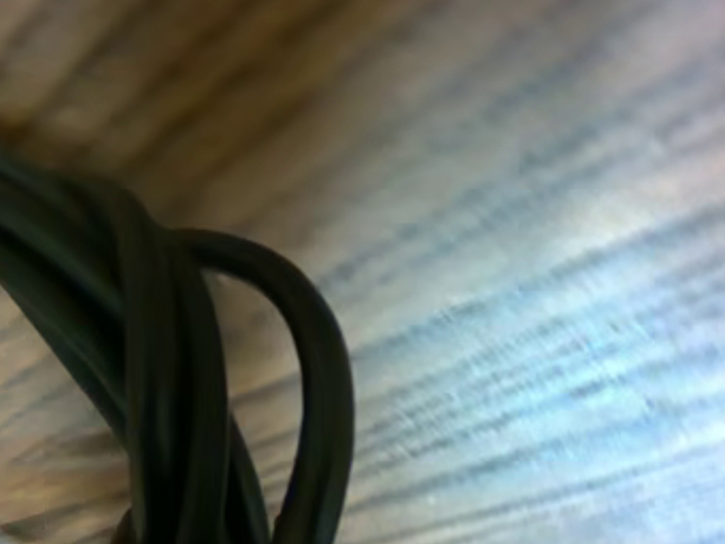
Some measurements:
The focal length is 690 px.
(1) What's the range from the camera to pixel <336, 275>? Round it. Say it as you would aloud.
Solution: eleven centimetres
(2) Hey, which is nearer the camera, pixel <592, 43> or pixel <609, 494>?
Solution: pixel <592, 43>
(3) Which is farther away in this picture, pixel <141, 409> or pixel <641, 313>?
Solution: pixel <641, 313>
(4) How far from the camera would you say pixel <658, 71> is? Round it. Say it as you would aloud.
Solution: nine centimetres
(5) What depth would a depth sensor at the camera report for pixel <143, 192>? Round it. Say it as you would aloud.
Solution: ten centimetres
